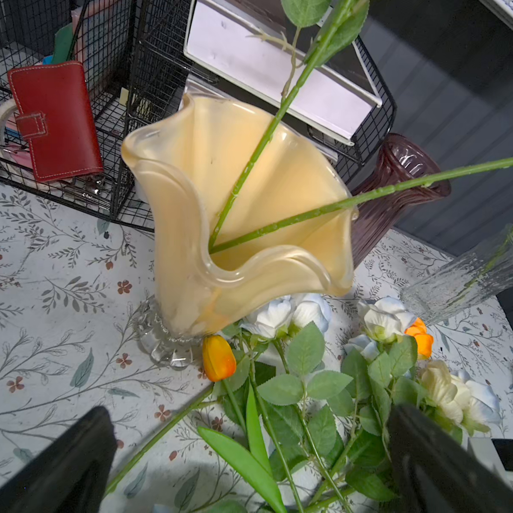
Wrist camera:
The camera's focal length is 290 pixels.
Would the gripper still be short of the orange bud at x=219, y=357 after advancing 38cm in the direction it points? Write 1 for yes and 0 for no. 0
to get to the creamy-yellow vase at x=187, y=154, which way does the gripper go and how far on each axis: Left: 3.9cm, then up: 5.9cm, then forward: 13.0cm.
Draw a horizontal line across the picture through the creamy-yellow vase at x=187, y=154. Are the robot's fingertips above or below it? Below.
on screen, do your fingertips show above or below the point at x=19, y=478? Above.
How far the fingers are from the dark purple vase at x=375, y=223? 33.8cm.
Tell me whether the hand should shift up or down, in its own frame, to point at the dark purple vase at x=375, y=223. Down.
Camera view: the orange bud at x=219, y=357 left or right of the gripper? Left.
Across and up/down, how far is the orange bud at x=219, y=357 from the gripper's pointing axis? Left: 3.1cm, then down: 13.5cm.
